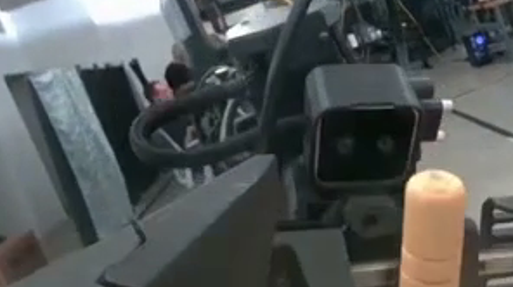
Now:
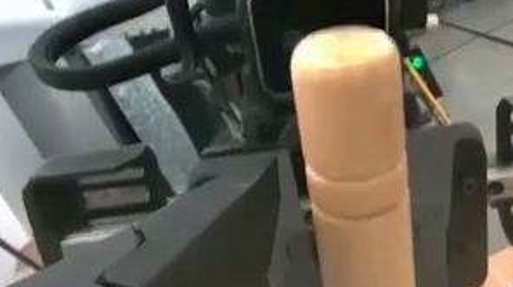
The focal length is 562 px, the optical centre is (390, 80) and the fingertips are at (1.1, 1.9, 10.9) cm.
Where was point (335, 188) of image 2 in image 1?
[422, 264]
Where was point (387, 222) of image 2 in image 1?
out of view
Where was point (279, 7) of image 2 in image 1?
[340, 123]
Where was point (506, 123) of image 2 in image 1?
[489, 217]
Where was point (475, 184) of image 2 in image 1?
[472, 262]
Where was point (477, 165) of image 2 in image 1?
[472, 251]
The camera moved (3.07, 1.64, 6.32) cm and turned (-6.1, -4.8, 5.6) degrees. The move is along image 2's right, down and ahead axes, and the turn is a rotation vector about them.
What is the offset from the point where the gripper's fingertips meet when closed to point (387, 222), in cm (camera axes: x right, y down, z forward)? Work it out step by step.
In image 1: out of view, so can't triangulate
Depth ≈ 9.1 cm
Right of the camera = (x - centre x) * depth / focal length = (387 - 390) * 9.1 / 562 = 0.0 cm
Down from the camera = (y - centre y) * depth / focal length = (222 - 80) * 9.1 / 562 = 2.3 cm
Offset = (right, down, depth) - fingertips = (0.0, 2.3, 9.1) - (1.1, 1.9, 10.9) = (-1.1, 0.4, -1.8) cm
Would the fingertips close on that exact spot? yes
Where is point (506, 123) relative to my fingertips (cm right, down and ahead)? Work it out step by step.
In image 1: (489, 217)
Lens distortion: small
With the camera's turn undone = (489, 217) rotated by (6.1, 4.8, -5.6) degrees = (546, 145)
Disparity in x = 546 - 506 = 40 px
Pixels from centre = 546 - 390 = 156 px
Depth = (focal length * move right - pixels from centre * move ahead) / disparity = (562 * 3.07 - 156 * 6.32) / 40 = (1725.34 - 985.92) / 40 = 739.42 / 40 = 18.5 cm
Right of the camera = (x - centre x) * depth / focal length = (506 - 390) * 18.5 / 562 = 3.8 cm
Down from the camera = (y - centre y) * depth / focal length = (123 - 80) * 18.5 / 562 = 1.4 cm
Offset = (right, down, depth) - fingertips = (3.8, 1.4, 18.5) - (1.1, 1.9, 10.9) = (2.7, -0.5, 7.6) cm
Would the fingertips close on that exact spot? no
